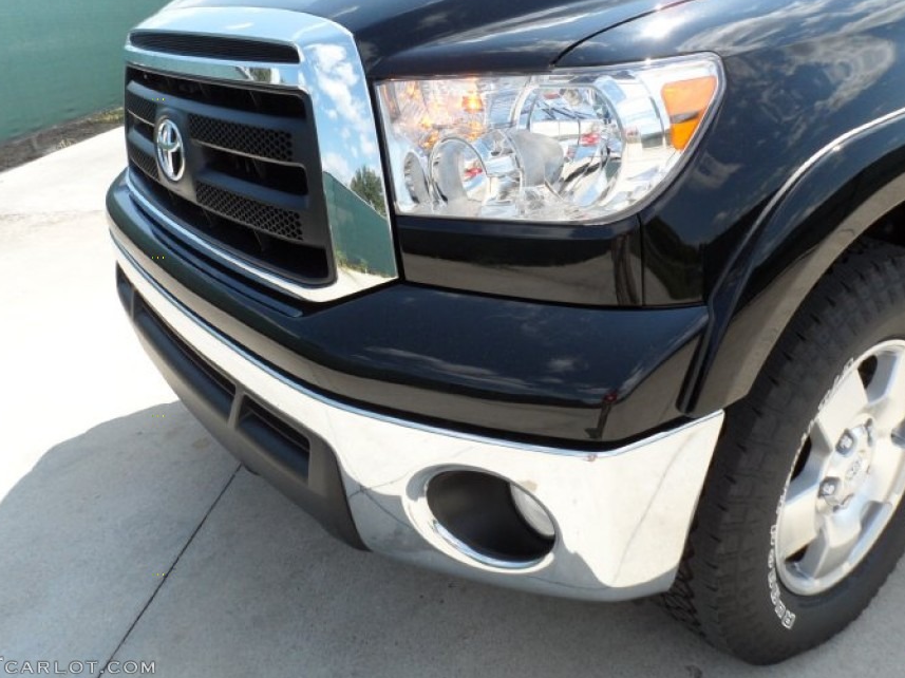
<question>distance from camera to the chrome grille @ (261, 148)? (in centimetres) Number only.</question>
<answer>238.5</answer>
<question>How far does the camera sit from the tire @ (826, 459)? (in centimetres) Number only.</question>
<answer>245.8</answer>
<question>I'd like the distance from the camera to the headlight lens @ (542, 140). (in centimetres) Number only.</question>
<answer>212.0</answer>
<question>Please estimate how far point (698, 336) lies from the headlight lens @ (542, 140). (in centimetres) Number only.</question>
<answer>44.3</answer>
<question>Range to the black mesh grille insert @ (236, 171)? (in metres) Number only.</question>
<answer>2.539</answer>
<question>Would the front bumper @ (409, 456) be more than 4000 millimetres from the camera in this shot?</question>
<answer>no</answer>
